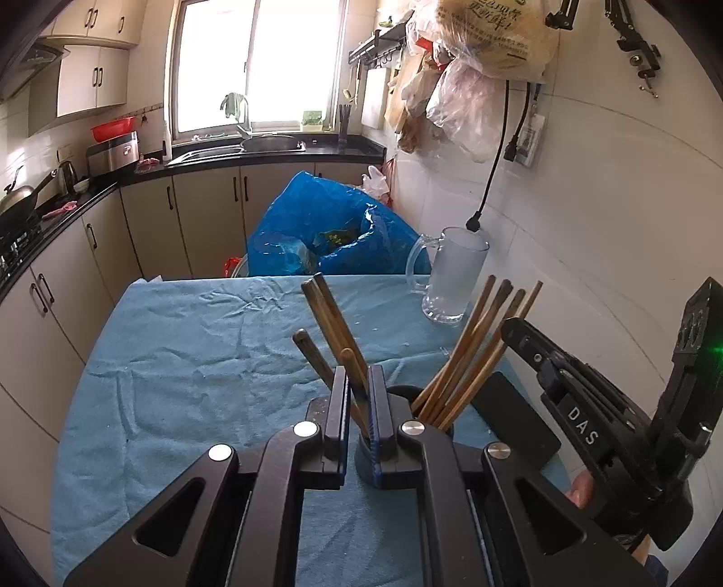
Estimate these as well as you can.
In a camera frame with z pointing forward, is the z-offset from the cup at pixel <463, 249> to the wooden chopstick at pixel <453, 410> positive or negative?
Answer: negative
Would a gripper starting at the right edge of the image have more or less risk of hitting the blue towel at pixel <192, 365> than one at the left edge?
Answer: less
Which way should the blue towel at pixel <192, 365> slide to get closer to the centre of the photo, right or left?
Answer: right
